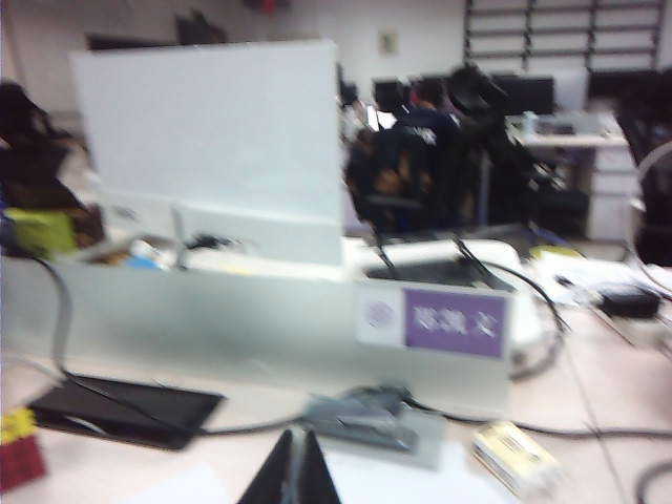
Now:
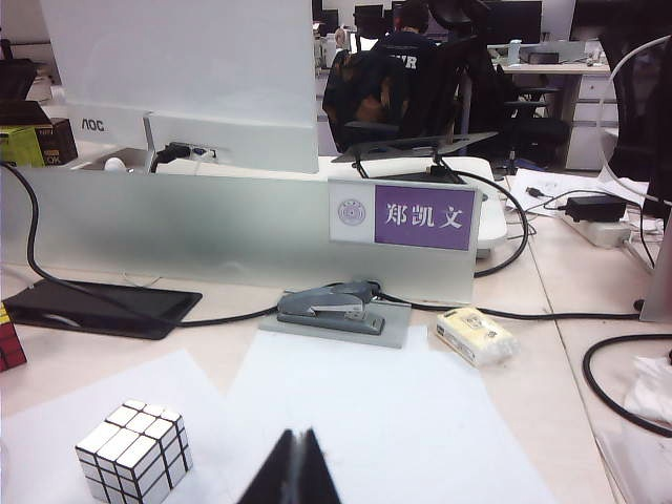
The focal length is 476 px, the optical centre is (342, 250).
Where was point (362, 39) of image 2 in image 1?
[380, 113]
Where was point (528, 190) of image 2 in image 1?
[557, 278]
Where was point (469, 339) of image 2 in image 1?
[510, 465]
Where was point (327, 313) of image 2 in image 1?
[356, 427]
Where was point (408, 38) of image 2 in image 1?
[426, 117]
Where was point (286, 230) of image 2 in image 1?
[313, 332]
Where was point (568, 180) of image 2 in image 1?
[596, 266]
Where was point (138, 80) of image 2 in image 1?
[171, 175]
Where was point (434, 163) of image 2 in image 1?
[460, 254]
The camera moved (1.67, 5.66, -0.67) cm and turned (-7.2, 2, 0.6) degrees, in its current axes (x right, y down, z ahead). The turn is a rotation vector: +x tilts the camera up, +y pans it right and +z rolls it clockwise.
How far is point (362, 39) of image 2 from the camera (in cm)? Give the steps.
Match in image 1: (380, 113)
Lens distortion: small
Without the rotation = (380, 113) rotated by (7.2, -2, -0.6) degrees = (363, 45)
Parallax in y = 45 − 39 = 6 px, too small to triangulate
Depth by eye ≈ 326.4 cm
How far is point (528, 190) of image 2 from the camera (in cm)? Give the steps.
Match in image 1: (557, 278)
Lens distortion: small
Without the rotation = (557, 278) rotated by (7.2, -2, -0.6) degrees = (537, 216)
Parallax in y = 216 − 190 = 26 px
Pixels from centre = 216 − 250 = -34 px
Depth = (focal length × move down − pixels from centre × move ahead) / parallax = (476 × 5.66 − (-34) × (-0.67)) / 26 = (2694.16 − 22.78) / 26 = 2671.38 / 26 = 102.7 cm
